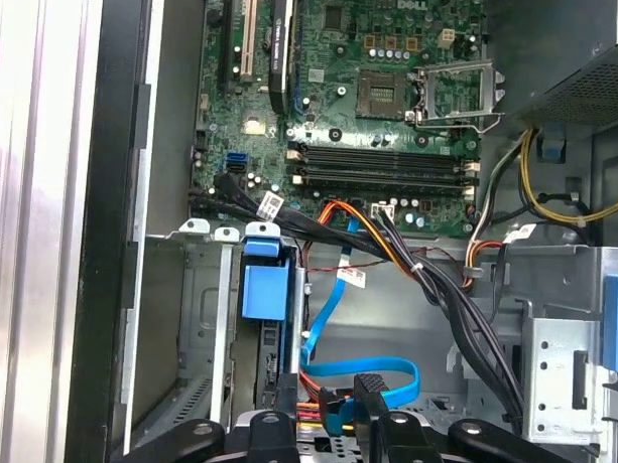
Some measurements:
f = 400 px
[request] What distance separates pixel (44,401) from the camera in mm? Leave out the unit.
[reply] 344
[request] Estimate depth: pixel (567,17). In mm, please. Leave out the unit.
[reply] 251
[request] Say the depth of pixel (486,38). In mm, please. Leave out the unit.
[reply] 359
[request] Less than 400mm between the lens and pixel (529,401)? Reply YES or NO.
[reply] YES
[request] Along the viewing direction, how far away is pixel (484,307) in mm? Leave out the unit.
[reply] 293
[request] How far apart are pixel (567,17) and pixel (529,401) in real space, point to point in mm? Leave out the unit.
[reply] 230
[request] Judging from the image, how far is pixel (128,391) from pixel (484,307) in mm? Leave out the unit.
[reply] 240
